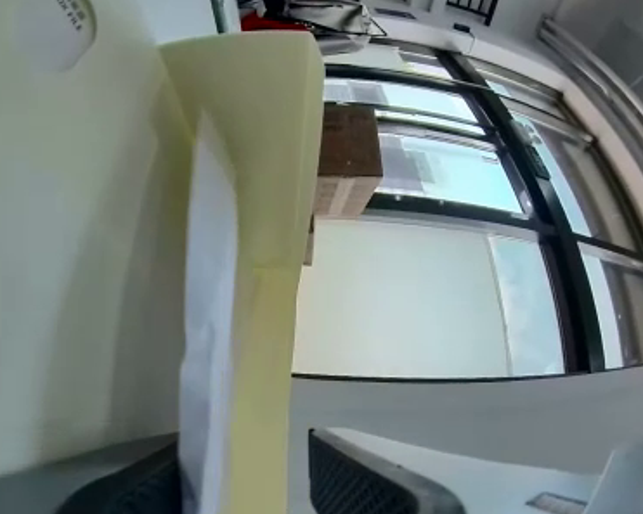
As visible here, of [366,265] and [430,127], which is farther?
[430,127]

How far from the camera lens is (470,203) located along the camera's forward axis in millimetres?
1665

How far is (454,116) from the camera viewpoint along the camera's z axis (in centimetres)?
204.9

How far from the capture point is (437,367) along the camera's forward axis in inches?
45.98

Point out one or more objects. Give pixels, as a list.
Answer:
- cream wall (264, 303)
- paper (201, 390)

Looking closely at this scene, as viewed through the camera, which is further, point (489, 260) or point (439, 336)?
point (489, 260)

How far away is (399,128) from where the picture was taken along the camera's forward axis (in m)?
1.889

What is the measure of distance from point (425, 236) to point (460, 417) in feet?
3.242

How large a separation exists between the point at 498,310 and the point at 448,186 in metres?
0.817

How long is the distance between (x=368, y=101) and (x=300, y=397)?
7.141 ft

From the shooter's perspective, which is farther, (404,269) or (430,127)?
(430,127)

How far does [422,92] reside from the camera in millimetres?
2268

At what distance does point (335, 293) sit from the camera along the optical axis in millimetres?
1276

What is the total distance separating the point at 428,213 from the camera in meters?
1.515

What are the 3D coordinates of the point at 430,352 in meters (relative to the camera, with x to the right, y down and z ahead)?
(0.536, 0.433, 1.200)

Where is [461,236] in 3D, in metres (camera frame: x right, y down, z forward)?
(0.838, -0.140, 1.568)

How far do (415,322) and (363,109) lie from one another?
3.172 ft

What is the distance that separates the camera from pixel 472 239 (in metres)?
1.572
